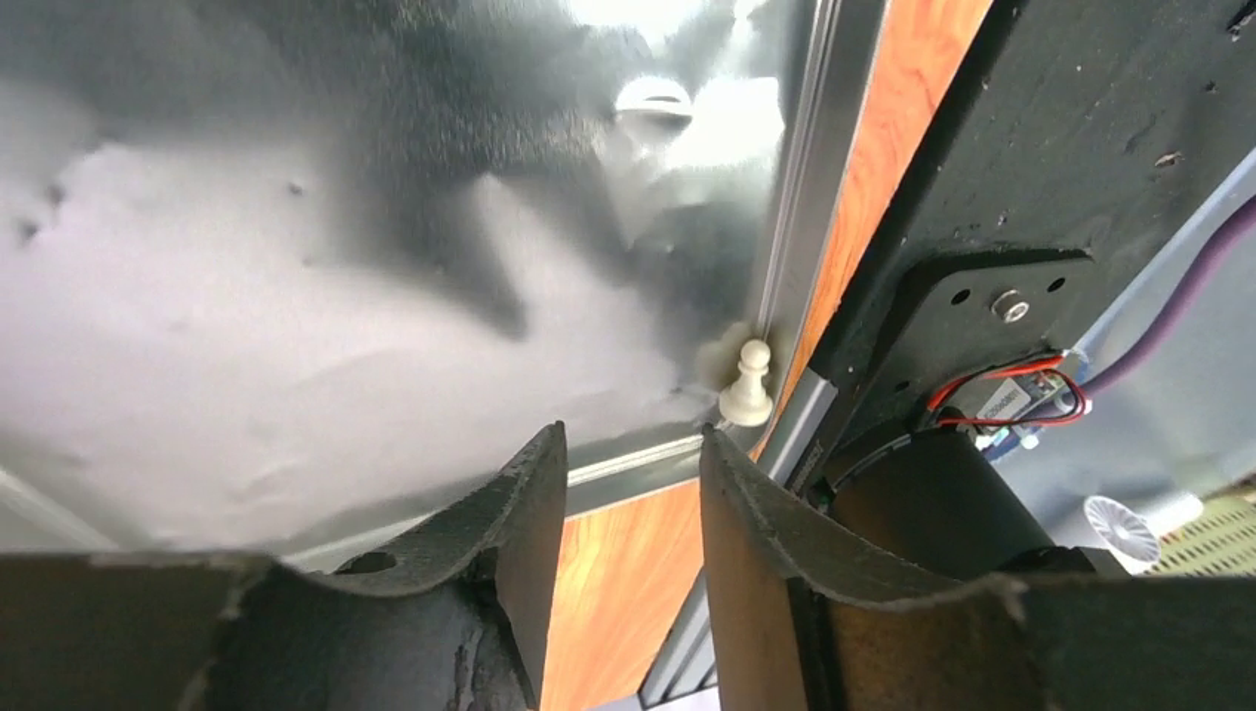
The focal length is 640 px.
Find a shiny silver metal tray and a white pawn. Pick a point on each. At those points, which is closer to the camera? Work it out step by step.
Shiny silver metal tray: pixel (403, 228), depth ≈ 12.0 cm
White pawn: pixel (744, 399), depth ≈ 18.1 cm
Compare the depths: 12.0 < 18.1
Closer: shiny silver metal tray
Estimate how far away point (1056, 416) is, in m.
0.285
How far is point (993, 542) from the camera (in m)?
0.203
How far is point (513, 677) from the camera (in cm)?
8.2
